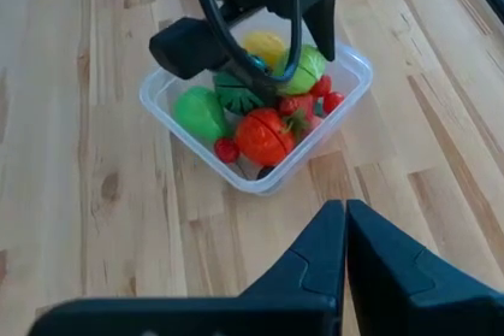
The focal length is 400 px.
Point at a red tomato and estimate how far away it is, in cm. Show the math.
Location: (264, 137)
Edges: (246, 115), (281, 160)
Apparent span = sqrt((281 - 246)^2 + (160 - 115)^2) = 57 px
True span: about 5.1 cm
Distance = focal length * true span / apparent span = 400 * 5.1 / 57 = 35.8 cm
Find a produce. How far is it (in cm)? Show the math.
Location: (197, 110)
Edges: (187, 90), (213, 142)
Apparent span = sqrt((213 - 187)^2 + (142 - 90)^2) = 58 px
True span: about 5.7 cm
Distance = focal length * true span / apparent span = 400 * 5.7 / 58 = 39.3 cm
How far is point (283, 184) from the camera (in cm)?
38.4
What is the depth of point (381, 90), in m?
0.429
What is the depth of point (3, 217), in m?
0.381
